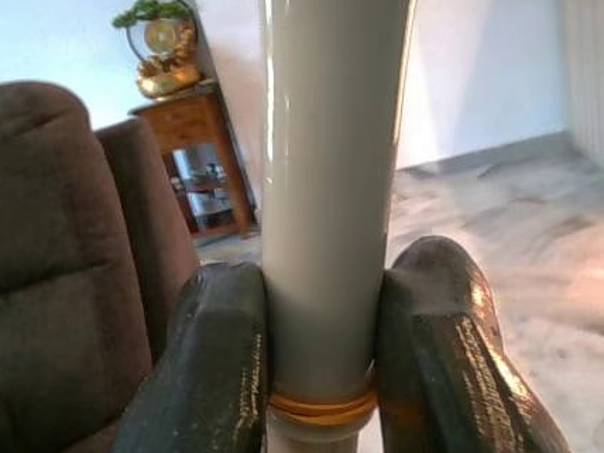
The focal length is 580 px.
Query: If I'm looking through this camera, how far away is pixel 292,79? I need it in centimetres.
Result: Around 7.7cm.
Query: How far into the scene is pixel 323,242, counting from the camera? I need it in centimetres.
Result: 8.4cm or so.
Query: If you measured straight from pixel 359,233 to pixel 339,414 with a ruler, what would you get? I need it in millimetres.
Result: 32mm or so.
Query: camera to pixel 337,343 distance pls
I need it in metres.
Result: 0.089m.
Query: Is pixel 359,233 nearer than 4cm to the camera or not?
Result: No
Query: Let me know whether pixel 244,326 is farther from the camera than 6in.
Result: No
